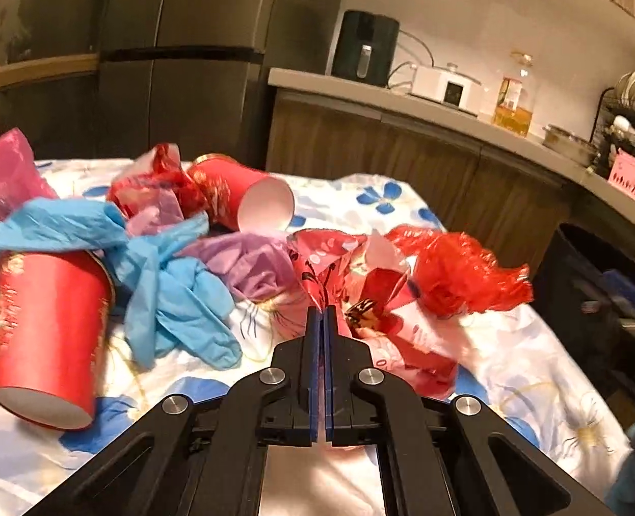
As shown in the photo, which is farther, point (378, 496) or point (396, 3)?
point (396, 3)

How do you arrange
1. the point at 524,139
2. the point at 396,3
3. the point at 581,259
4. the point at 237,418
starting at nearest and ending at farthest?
the point at 237,418 → the point at 581,259 → the point at 524,139 → the point at 396,3

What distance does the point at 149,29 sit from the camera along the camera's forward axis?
2.215ft

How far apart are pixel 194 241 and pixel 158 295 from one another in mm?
46

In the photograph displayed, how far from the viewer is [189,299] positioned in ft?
0.547

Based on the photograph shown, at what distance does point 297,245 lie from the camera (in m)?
0.185

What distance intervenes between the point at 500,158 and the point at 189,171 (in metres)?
0.810

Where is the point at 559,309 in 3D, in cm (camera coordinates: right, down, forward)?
(26.4, 6.1, 26.0)

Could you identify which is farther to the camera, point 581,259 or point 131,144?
point 131,144

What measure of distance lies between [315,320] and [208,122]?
0.842 metres

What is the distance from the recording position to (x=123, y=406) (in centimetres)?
12.2

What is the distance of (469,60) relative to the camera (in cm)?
101.7

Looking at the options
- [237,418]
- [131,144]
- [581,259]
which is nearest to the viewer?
[237,418]

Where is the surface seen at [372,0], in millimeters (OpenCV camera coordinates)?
(239, -1127, 1006)

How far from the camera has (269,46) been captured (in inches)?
28.32

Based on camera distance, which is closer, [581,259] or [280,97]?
[581,259]

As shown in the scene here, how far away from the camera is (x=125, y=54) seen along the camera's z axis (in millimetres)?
742

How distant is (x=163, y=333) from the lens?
0.524 feet

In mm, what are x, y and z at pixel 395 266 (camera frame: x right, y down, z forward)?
(50, 6, 194)

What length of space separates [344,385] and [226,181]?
7.32 inches

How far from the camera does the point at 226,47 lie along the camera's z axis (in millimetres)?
662

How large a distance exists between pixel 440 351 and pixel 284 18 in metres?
0.949

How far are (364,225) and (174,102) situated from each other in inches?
30.02
